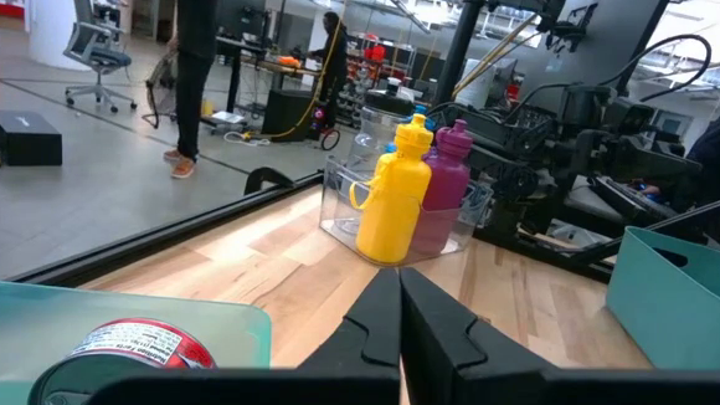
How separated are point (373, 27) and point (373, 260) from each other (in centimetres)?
450.0

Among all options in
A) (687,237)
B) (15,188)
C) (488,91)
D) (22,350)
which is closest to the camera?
(22,350)

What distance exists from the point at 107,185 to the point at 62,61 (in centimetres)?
316.6

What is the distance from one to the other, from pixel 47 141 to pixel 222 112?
1903 mm

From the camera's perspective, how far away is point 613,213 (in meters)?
0.98

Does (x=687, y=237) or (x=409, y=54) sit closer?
(x=687, y=237)

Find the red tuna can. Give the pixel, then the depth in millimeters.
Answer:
(137, 347), 188 millimeters

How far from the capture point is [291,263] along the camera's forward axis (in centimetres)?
48.0

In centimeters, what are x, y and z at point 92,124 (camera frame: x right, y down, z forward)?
(-228.7, -66.2, 343.7)

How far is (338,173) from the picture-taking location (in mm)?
564

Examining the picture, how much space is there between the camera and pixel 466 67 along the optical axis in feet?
4.05

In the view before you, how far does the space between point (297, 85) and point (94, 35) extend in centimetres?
192.6

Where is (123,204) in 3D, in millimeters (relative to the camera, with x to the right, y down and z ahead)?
(-1334, 11, 2263)

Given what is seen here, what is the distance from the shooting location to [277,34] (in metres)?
4.46

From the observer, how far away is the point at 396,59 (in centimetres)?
441.0

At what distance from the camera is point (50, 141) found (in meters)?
2.48

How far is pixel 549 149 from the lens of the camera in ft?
2.20
